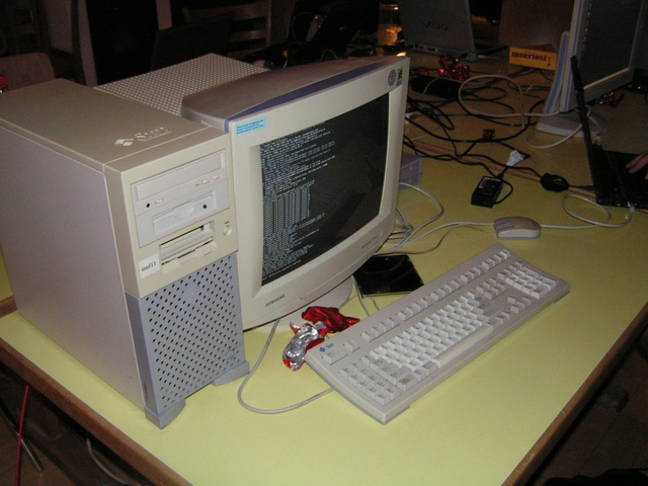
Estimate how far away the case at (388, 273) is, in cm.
137.2
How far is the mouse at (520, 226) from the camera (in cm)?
153.0
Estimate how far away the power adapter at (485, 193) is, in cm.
168.8
